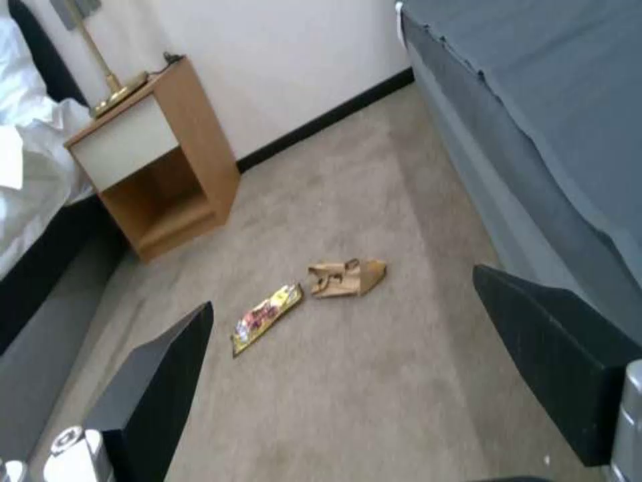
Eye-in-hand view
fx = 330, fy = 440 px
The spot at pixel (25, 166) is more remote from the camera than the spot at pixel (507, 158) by 0.55m.
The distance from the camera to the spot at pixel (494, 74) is 0.41m.
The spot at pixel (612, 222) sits 0.22m from the camera.
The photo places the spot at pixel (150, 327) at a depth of 1.02m.
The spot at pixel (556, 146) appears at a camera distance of 0.29m.
